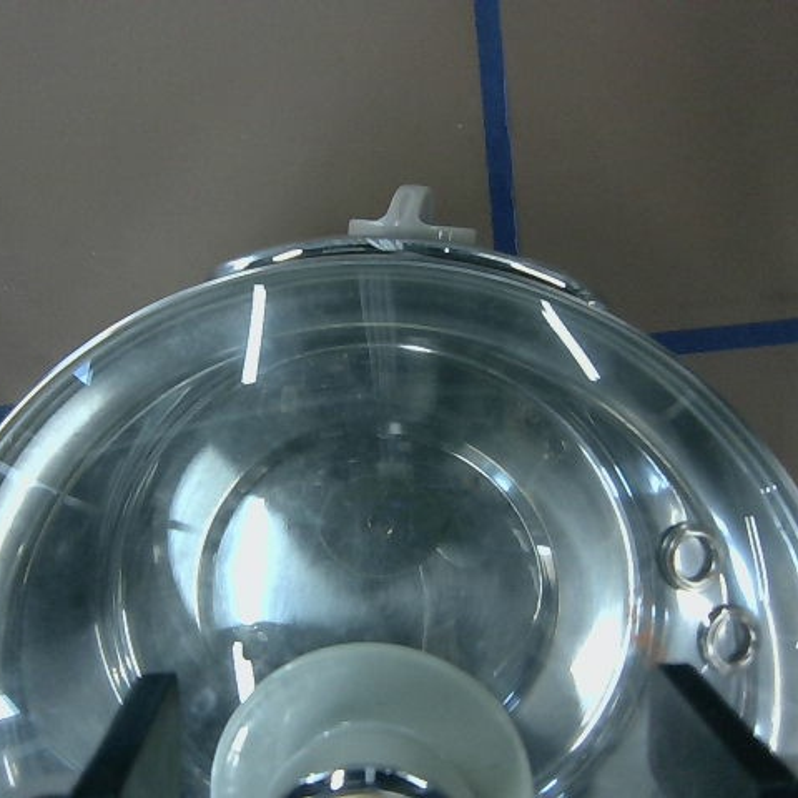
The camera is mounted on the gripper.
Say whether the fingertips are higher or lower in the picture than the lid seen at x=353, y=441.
Lower.
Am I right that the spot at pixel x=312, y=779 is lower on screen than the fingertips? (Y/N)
Y.
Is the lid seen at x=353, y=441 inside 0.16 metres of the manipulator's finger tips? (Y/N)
Y.
